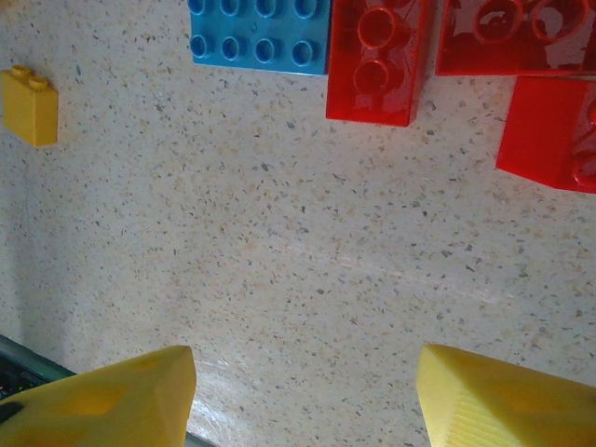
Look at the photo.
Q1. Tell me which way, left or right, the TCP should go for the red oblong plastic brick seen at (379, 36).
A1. right

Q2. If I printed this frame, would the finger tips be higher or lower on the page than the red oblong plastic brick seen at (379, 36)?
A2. Lower.

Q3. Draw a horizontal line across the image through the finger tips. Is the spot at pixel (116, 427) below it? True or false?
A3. True.

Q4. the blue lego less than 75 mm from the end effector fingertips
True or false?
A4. False.

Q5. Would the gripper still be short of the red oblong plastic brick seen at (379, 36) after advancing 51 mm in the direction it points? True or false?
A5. True.

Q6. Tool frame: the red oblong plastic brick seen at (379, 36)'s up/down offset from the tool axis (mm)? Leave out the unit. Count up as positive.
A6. 76

